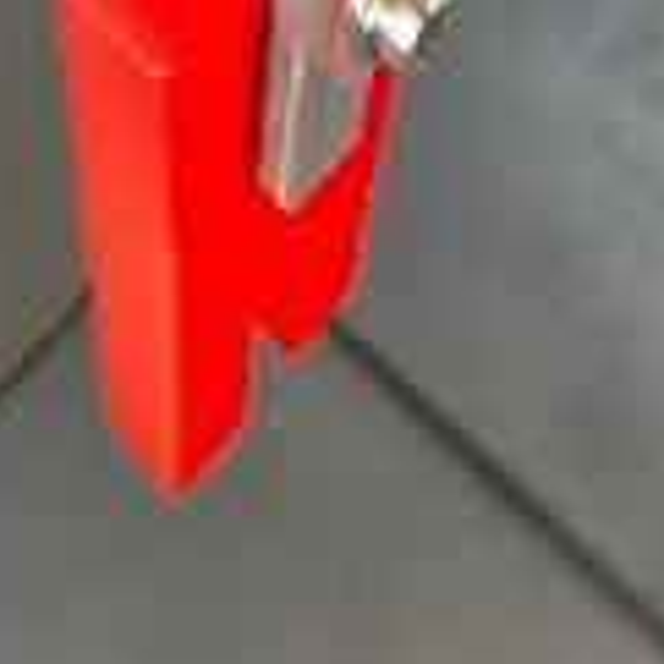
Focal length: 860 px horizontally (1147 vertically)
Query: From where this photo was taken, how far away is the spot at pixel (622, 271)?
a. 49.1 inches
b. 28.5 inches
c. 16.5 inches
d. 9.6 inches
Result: c. 16.5 inches
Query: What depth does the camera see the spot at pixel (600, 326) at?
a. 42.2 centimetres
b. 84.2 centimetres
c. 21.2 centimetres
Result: a. 42.2 centimetres
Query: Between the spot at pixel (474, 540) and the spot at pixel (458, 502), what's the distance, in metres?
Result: 0.016 metres
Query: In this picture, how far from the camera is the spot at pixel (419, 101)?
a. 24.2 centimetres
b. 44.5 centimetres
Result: b. 44.5 centimetres
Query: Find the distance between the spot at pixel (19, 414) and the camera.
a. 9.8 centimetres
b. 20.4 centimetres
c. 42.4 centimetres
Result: c. 42.4 centimetres
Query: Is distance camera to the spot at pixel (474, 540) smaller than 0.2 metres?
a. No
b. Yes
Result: a. No
